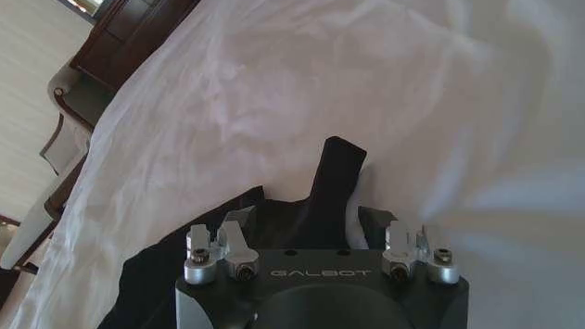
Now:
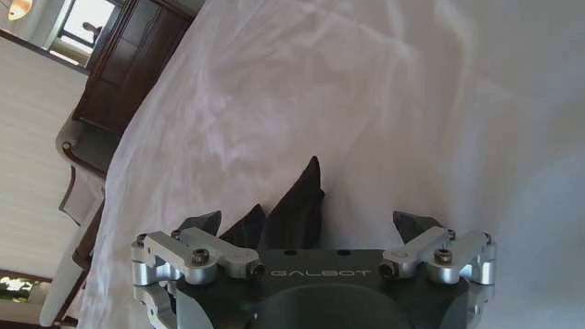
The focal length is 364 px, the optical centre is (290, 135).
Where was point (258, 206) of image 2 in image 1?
[260, 188]
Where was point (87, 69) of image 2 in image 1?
[94, 18]
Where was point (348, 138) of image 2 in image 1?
[376, 130]
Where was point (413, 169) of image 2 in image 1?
[457, 177]
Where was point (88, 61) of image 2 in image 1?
[96, 11]
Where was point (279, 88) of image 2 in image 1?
[300, 65]
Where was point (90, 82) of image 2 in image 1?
[95, 31]
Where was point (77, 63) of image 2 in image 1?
[85, 10]
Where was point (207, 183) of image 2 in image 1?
[202, 153]
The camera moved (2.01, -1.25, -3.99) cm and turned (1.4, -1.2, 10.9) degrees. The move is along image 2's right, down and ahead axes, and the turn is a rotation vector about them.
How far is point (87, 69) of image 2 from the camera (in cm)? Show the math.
In image 1: (94, 18)
Lens distortion: small
Without the rotation = (94, 18) rotated by (-1.4, 1.2, -10.9) degrees = (88, 67)
Parallax in y = 67 - 69 = -2 px, too small to triangulate
Depth: about 303.0 cm
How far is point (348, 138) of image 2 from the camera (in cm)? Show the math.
In image 1: (376, 130)
Lens distortion: small
Without the rotation = (376, 130) rotated by (-1.4, 1.2, -10.9) degrees = (382, 122)
Parallax in x = 382 - 348 = 34 px
Pixels from centre = 382 - 290 = 92 px
Depth = (focal length * move right - pixels from centre * move ahead) / parallax = (364 * 2.01 - 92 * (-3.99)) / 34 = (731.64 - (-367.08)) / 34 = 1098.72 / 34 = 32.3 cm
